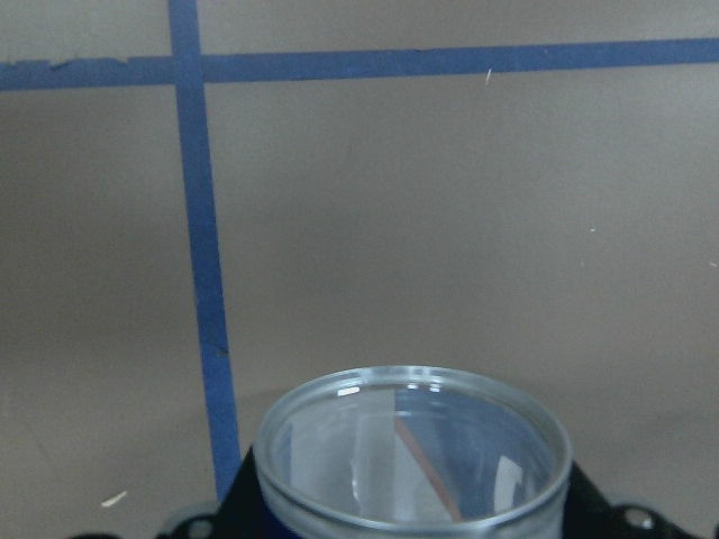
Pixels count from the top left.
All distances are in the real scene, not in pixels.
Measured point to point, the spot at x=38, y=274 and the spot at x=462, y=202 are 154 millimetres apart.
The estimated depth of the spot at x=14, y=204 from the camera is 181 millimetres.
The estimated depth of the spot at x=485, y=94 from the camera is 195 millimetres.
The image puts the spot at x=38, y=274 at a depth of 183 millimetres.
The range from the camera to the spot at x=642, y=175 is 203 millimetres.
